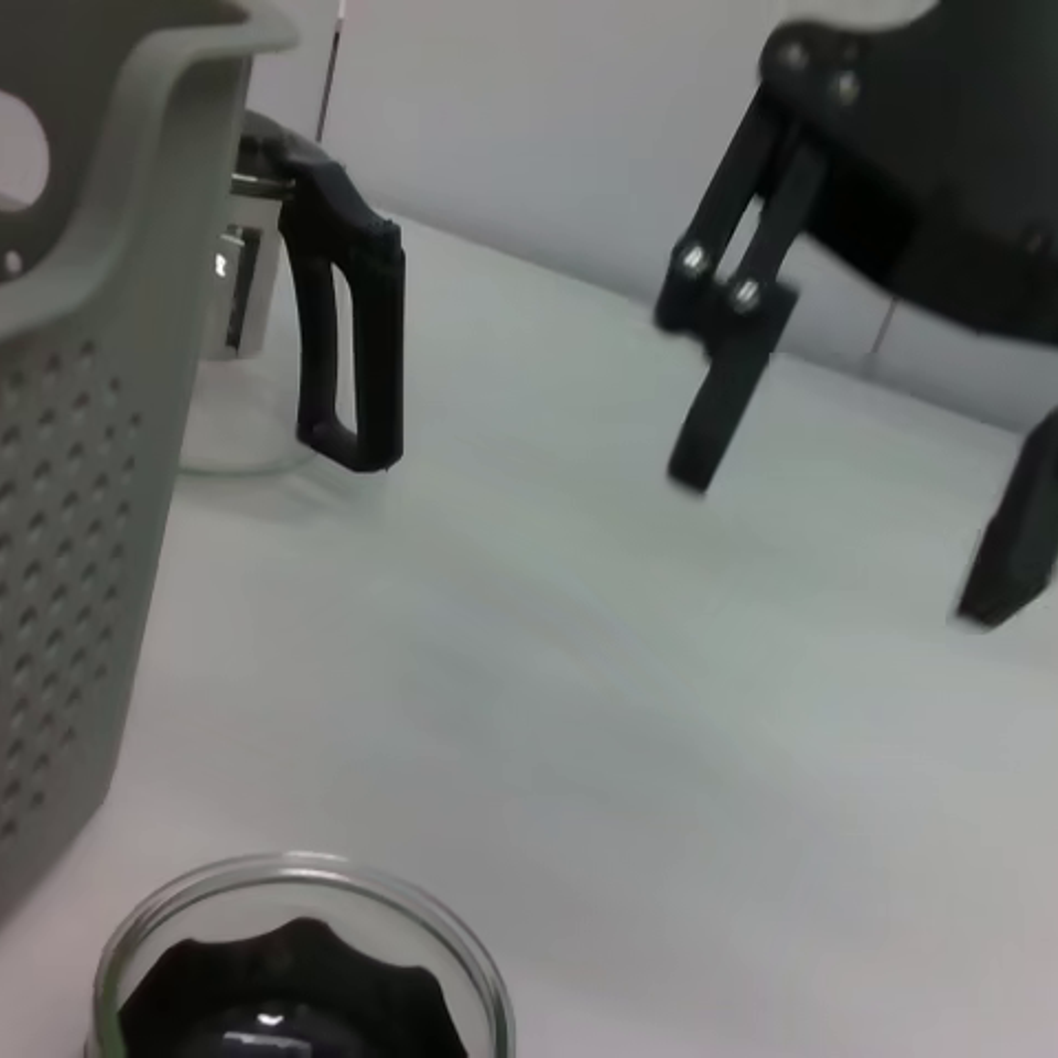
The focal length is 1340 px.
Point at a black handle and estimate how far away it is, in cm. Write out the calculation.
Location: (329, 225)
Edges: (329, 158), (365, 471)
Size in the image = √((365 − 329)² + (471 − 158)²) = 315 px
Actual size ≈ 11.0 cm
Depth = focal length × actual size ÷ size in the image = 1340 × 11.0 ÷ 315 = 46.8 cm
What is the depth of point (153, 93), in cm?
20.8
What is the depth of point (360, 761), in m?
0.380
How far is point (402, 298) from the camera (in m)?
0.471
